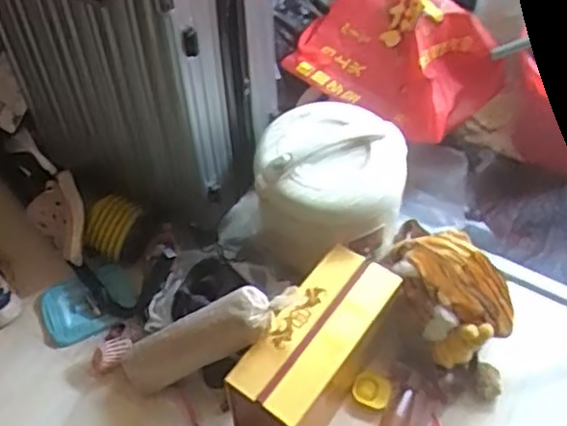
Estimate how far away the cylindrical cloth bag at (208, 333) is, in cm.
110.9
